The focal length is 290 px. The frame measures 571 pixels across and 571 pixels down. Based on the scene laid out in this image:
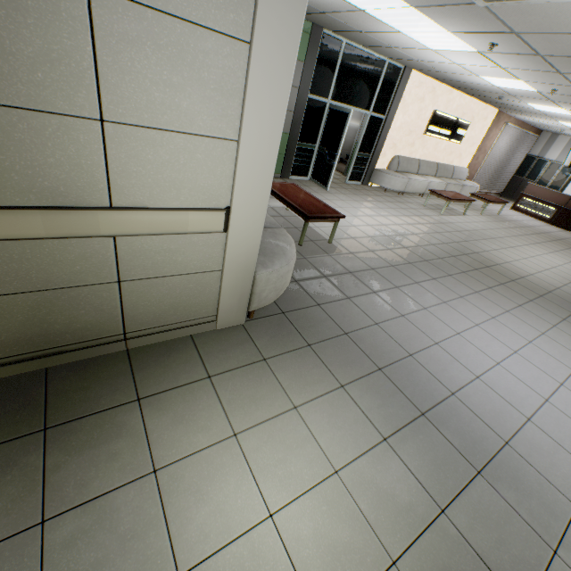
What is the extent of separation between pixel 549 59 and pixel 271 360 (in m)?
6.27

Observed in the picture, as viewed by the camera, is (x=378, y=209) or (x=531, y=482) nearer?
(x=531, y=482)

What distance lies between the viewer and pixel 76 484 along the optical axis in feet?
4.98

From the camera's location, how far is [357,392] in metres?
2.45

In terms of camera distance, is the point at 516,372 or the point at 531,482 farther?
the point at 516,372

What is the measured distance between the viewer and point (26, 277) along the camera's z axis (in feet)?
5.36

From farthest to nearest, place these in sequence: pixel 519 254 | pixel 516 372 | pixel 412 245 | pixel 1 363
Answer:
pixel 519 254
pixel 412 245
pixel 516 372
pixel 1 363

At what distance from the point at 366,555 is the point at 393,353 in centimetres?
174

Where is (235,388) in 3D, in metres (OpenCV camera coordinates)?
(-0.39, 0.80, 2.21)

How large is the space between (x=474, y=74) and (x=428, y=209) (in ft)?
11.2

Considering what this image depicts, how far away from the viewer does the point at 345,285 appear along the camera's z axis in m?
3.90

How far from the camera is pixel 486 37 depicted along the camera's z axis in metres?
4.26

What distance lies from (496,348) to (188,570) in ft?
12.3

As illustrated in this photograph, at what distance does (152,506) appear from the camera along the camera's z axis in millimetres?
1517

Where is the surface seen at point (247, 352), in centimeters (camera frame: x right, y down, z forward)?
(-34, 60, 253)

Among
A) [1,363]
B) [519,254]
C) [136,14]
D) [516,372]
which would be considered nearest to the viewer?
[136,14]

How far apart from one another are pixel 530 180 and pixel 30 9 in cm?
1909

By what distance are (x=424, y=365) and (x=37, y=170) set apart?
3343 millimetres

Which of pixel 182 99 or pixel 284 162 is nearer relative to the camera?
pixel 182 99

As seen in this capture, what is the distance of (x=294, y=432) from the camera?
2.03 m

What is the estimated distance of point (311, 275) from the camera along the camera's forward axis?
391 centimetres

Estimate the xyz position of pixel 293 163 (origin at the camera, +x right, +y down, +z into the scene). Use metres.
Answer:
(0.24, -3.39, 7.95)

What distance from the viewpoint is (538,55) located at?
4.45 metres
